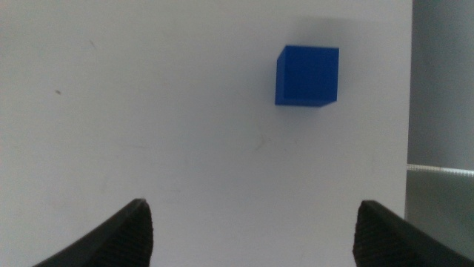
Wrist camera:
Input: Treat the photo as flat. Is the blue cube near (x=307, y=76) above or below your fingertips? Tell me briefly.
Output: In the photo, the blue cube near (x=307, y=76) is above the fingertips.
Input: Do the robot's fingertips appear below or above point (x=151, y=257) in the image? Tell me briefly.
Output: In the image, the robot's fingertips are above point (x=151, y=257).
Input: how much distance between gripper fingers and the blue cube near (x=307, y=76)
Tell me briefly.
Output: Looks like 20.8cm.
